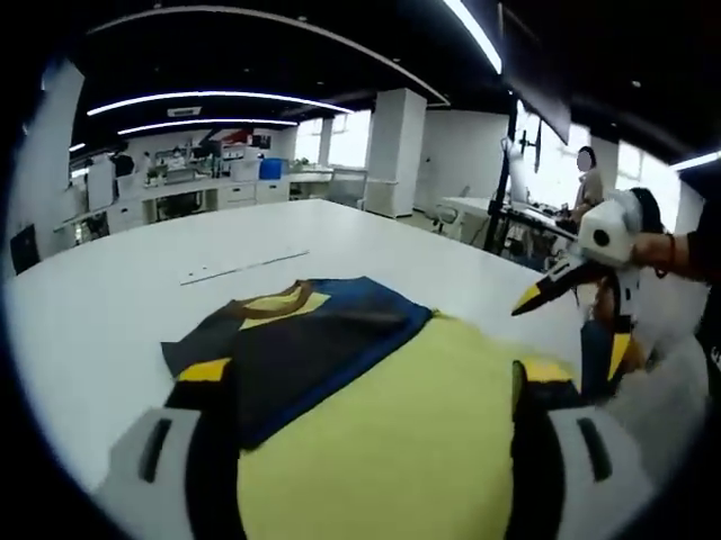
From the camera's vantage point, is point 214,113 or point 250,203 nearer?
point 250,203

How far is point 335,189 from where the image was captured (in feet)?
8.924

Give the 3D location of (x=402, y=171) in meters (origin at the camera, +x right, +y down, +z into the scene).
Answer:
(0.593, -1.800, 4.250)

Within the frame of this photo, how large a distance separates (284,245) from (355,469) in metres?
0.503

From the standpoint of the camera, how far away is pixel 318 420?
175 mm

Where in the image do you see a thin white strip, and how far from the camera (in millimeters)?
(242, 267), 421 millimeters

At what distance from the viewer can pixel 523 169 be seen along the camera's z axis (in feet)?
2.482

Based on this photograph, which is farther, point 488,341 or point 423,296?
point 423,296

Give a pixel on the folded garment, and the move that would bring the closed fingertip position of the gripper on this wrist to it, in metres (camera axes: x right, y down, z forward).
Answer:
[306, 342], offset (-0.072, 0.038, 0.136)

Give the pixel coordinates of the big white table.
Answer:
(113, 305)

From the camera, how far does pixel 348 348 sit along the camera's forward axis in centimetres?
26.1

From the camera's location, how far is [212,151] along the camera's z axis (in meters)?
4.296

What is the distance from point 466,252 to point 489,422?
54.3cm

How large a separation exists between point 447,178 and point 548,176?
2159 mm

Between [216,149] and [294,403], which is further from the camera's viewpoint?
[216,149]

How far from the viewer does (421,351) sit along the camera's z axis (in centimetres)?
27.4

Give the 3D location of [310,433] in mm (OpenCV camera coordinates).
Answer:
(-52, 142, 161)

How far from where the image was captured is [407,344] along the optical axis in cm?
28.5

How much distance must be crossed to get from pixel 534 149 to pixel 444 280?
5.688 feet

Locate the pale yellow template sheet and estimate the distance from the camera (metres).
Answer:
[395,444], 0.160 metres

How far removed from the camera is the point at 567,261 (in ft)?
0.785
